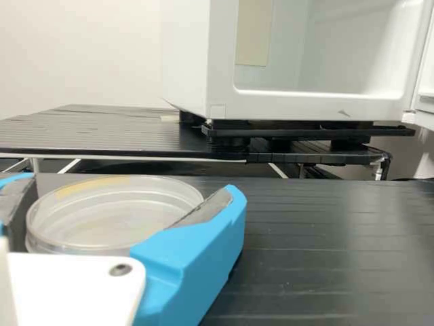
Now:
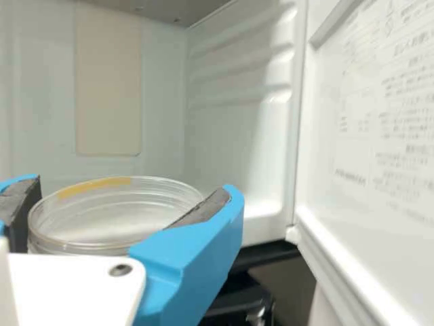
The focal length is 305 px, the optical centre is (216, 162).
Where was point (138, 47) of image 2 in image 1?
out of view
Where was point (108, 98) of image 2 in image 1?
out of view
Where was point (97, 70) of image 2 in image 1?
out of view
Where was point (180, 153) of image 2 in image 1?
[306, 23]
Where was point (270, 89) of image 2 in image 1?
out of view
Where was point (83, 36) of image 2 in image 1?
out of view
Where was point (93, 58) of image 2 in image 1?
out of view
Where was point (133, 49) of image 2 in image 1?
out of view
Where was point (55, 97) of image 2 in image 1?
out of view
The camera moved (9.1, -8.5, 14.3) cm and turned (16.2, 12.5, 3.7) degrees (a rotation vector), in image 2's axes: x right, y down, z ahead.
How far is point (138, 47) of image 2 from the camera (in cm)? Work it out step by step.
Match in image 1: out of view, so can't triangulate
Depth by eye ≈ 49.8 cm
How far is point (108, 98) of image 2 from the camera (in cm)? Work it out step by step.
Match in image 1: out of view, so can't triangulate
Depth by eye ≈ 48.9 cm
